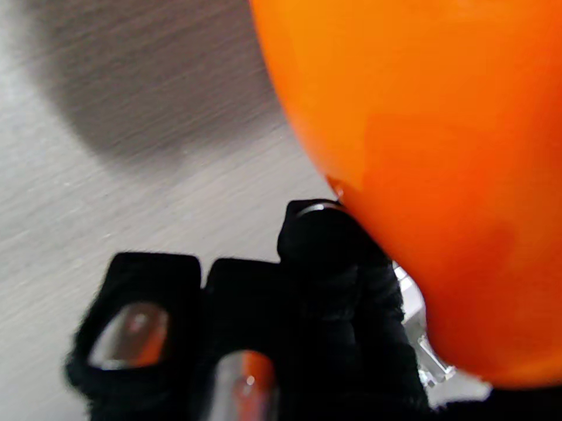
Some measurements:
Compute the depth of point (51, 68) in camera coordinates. 8.8 centimetres.
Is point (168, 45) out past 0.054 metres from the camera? Yep.
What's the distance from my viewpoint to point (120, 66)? 9.7 centimetres.
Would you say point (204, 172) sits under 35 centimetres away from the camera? Yep.
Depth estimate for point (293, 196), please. 21.4 centimetres.
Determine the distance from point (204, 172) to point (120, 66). 6.2 centimetres.
